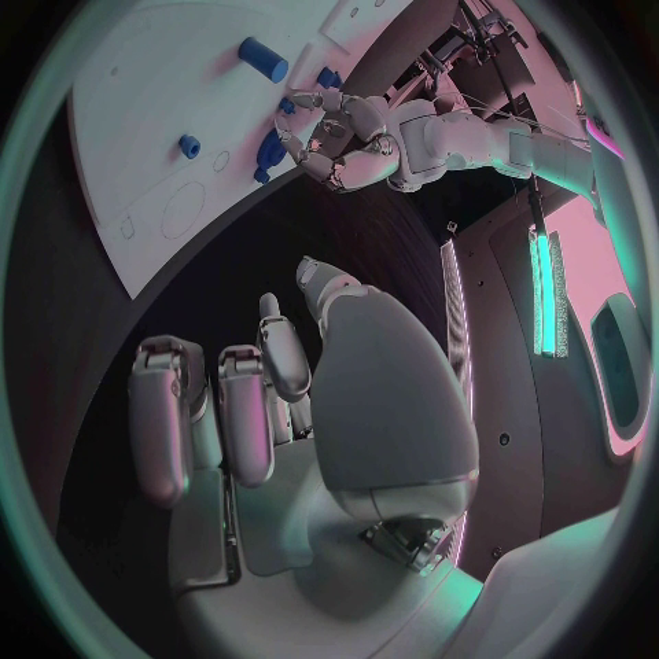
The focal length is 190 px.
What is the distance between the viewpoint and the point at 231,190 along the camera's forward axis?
0.266 metres

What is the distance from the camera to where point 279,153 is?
27.1cm

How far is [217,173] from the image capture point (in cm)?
20.7

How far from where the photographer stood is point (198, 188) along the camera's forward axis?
19.1cm

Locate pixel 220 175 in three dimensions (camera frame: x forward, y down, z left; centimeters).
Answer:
(21.4, -18.4, 15.4)

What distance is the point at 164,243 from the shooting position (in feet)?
0.624

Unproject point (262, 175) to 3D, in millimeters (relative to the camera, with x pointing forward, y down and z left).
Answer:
(291, -231, 114)

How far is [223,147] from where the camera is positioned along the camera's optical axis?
0.177m

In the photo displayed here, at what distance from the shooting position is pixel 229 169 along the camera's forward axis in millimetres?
225

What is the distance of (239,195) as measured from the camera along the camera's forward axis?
0.301 metres

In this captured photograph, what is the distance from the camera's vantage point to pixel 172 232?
0.640 ft
